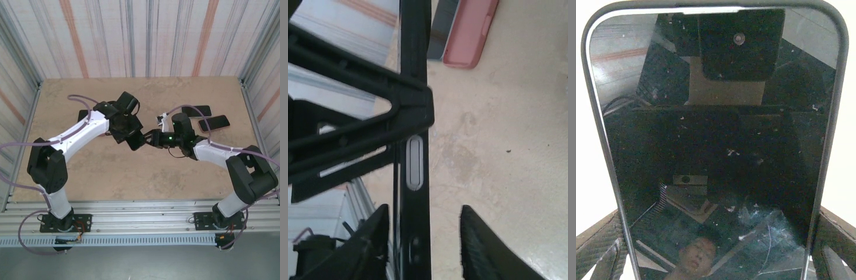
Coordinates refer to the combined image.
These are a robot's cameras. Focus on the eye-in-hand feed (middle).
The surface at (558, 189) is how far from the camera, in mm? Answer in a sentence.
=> The surface at (558, 189) sits about 180 mm away.
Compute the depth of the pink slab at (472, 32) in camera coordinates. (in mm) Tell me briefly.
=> Roughly 303 mm from the viewpoint.
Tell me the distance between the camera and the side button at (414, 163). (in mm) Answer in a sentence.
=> It's roughly 85 mm from the lens.
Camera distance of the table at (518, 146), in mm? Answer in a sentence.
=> I'd estimate 217 mm.
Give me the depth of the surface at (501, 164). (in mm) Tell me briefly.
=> Close to 230 mm.
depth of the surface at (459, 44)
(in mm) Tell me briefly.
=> Close to 323 mm.
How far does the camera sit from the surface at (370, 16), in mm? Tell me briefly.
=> About 611 mm from the camera.
